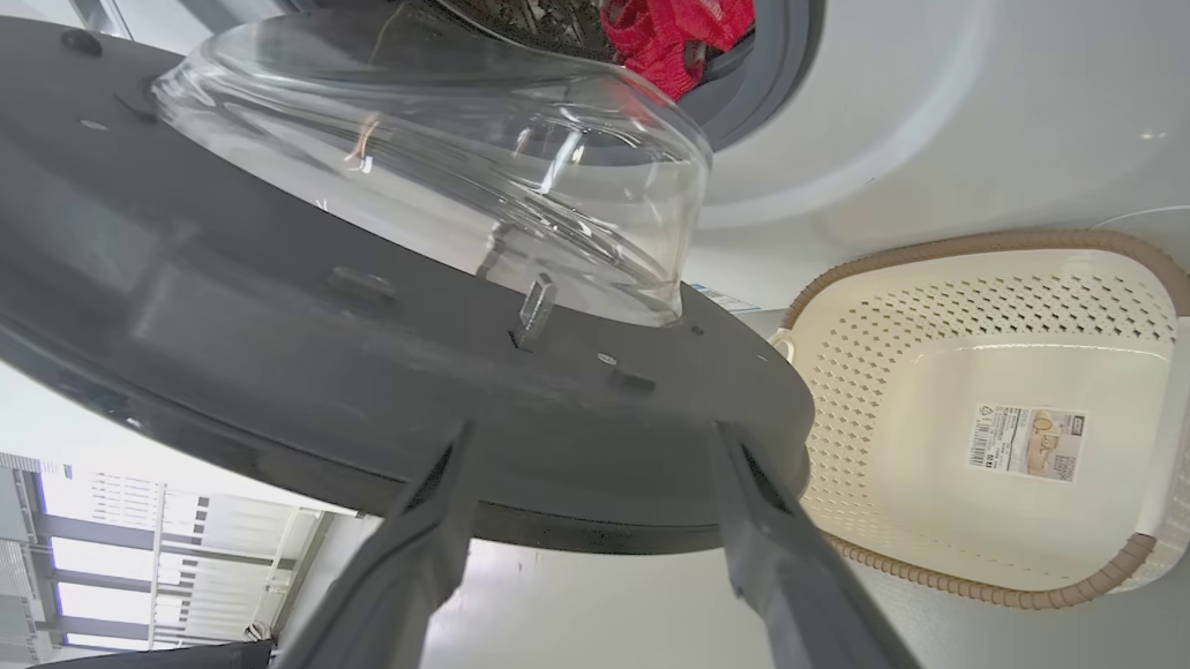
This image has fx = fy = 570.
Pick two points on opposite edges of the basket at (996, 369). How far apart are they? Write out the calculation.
Actual size: about 24.3 cm
Edge pixels: (972, 236), (1041, 608)
Size in the image = sqrt((1041 - 972)^2 + (608 - 236)^2) = 378 px
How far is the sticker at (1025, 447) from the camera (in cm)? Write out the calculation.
Actual size: about 5.4 cm
Edge pixels: (1021, 475), (1032, 407)
Size in the image = sqrt((1032 - 1021)^2 + (475 - 407)^2) = 69 px
Distance from the camera = focal length * actual size / size in the image = 570 * 5.4 / 69 = 44.6 cm
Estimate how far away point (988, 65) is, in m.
0.24
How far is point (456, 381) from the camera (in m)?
0.13
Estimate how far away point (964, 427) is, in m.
0.49
